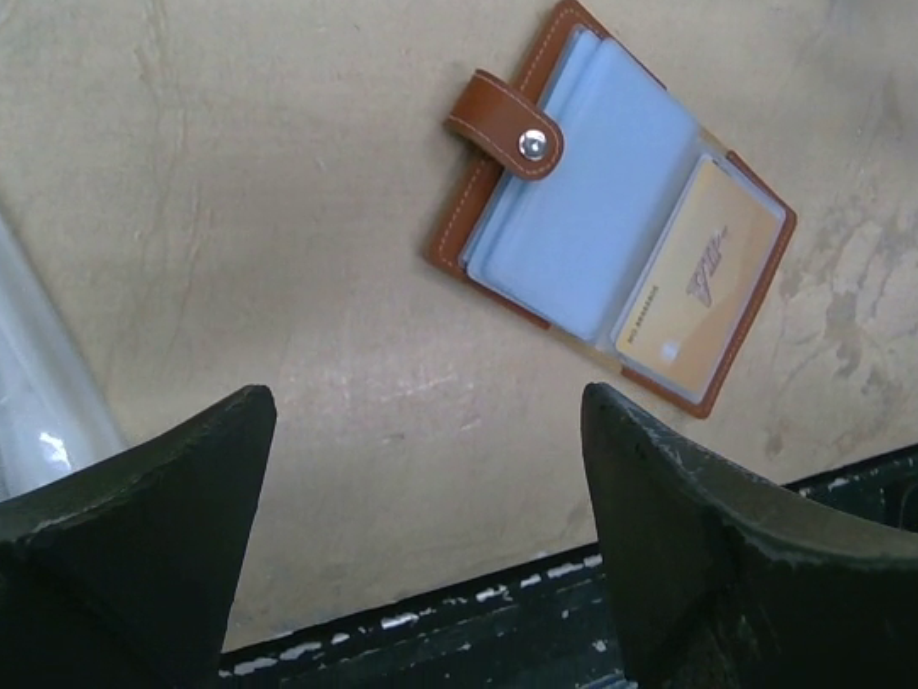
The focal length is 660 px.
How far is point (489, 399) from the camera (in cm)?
24.5
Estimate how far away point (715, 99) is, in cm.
27.3
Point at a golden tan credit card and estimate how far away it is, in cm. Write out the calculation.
Location: (693, 297)
Endpoints: (654, 376), (746, 181)
Size in the image = sqrt((746 - 654)^2 + (376 - 181)^2) = 216 px
True size: about 9.0 cm
Depth = focal length * true size / size in the image = 660 * 9.0 / 216 = 27.5 cm
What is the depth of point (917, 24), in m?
0.327
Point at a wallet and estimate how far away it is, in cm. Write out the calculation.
Location: (598, 214)
Endpoints: (542, 326), (674, 99)
Size in the image = sqrt((674 - 542)^2 + (326 - 99)^2) = 263 px
True size: about 9.9 cm
Depth = focal length * true size / size in the image = 660 * 9.9 / 263 = 24.8 cm
